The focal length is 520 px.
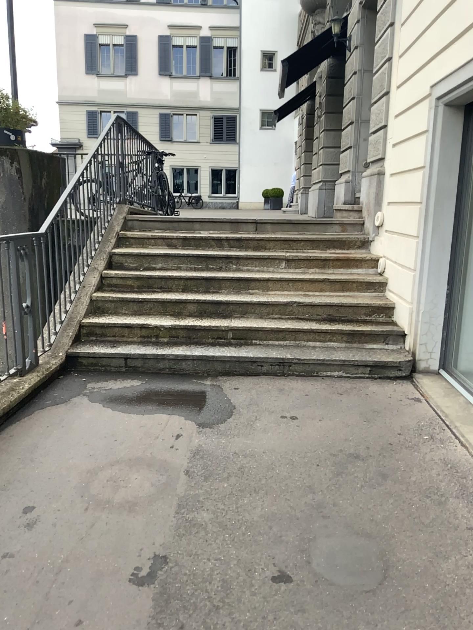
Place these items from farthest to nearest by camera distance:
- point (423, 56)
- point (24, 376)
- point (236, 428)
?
1. point (423, 56)
2. point (24, 376)
3. point (236, 428)

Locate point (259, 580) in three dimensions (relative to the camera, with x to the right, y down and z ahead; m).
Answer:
(0.09, 1.01, 1.94)

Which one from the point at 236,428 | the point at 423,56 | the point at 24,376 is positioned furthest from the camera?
the point at 423,56

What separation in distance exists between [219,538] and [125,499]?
53 cm

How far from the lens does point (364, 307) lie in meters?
4.90

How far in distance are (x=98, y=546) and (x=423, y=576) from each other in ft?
4.17

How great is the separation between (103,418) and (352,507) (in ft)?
5.50

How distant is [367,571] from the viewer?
6.53 ft

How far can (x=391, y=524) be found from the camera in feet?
7.46

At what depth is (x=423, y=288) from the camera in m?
4.23

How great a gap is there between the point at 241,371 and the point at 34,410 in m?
1.60

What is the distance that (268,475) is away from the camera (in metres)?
2.69

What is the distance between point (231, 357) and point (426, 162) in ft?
7.14

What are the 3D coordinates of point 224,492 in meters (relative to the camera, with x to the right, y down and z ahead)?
(-0.05, 0.89, 2.52)

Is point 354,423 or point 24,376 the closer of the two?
point 354,423

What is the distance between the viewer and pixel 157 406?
140 inches

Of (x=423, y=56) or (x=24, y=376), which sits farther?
(x=423, y=56)

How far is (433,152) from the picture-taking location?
4.02 meters

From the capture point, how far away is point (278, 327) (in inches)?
180

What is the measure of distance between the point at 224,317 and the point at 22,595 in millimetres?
3197

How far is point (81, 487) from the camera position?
2549 mm

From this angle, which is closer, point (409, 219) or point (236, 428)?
point (236, 428)

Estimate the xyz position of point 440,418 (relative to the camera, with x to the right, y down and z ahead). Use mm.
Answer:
(1330, 715, 3387)
